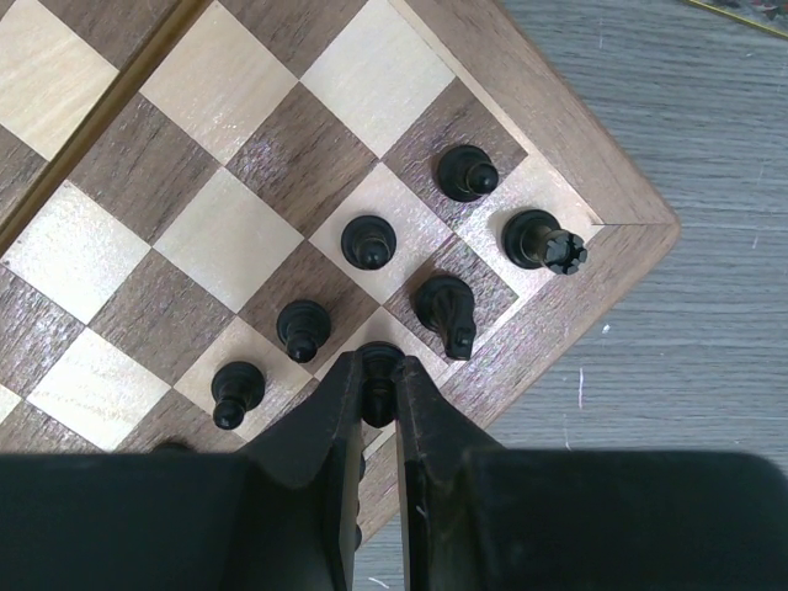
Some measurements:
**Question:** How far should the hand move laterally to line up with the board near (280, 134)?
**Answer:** 2.6 centimetres left

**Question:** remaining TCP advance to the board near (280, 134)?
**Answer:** About 4.5 centimetres

